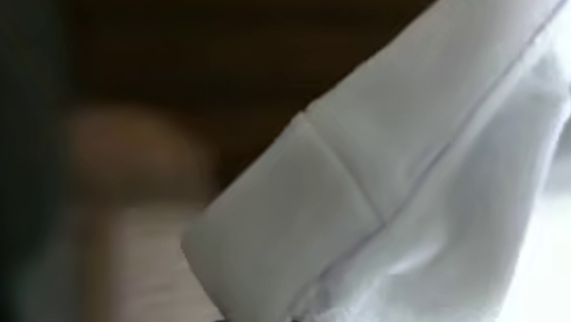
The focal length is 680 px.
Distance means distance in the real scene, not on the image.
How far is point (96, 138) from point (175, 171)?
0.054 feet

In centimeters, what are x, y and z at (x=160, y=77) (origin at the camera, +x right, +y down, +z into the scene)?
(-2.3, -1.6, 12.5)

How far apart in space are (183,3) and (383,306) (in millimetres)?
67

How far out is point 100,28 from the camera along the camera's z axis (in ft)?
0.400

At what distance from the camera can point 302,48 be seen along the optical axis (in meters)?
0.124

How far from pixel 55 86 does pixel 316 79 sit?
49 millimetres

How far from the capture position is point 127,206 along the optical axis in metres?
0.132

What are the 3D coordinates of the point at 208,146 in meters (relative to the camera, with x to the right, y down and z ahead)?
(-0.015, -0.003, 0.129)

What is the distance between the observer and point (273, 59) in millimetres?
124

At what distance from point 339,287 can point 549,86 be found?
52mm

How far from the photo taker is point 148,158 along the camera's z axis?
129 mm

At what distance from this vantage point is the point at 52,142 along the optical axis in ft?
0.419

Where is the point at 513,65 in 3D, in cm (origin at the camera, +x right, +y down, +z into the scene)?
(4.0, -1.7, 11.9)

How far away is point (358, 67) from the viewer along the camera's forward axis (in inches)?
4.85

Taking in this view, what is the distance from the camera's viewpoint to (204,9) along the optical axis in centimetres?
12.1

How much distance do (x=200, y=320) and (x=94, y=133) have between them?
0.044 metres

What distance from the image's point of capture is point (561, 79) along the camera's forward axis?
0.119m
